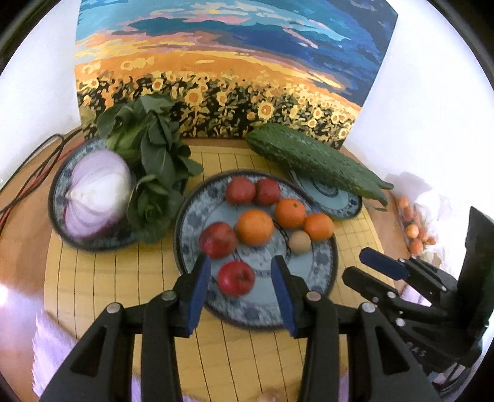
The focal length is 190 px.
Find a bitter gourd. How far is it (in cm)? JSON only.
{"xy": [283, 145], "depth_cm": 21.5}
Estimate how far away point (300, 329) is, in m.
0.061
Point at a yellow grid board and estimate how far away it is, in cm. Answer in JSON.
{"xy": [225, 363], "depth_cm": 12.4}
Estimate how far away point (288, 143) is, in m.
0.219
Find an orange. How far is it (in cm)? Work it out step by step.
Pixel: (254, 228)
Opposite edges: (238, 219), (271, 236)
Size in the image = √((271 − 238)² + (236 − 219)²) = 37 px
True size ≈ 3.4 cm
Distance from the camera = focal length × true size / size in the image = 190 × 3.4 / 37 = 17.5 cm
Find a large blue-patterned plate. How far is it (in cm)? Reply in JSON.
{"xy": [204, 207], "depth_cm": 19.2}
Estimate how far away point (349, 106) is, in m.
0.282
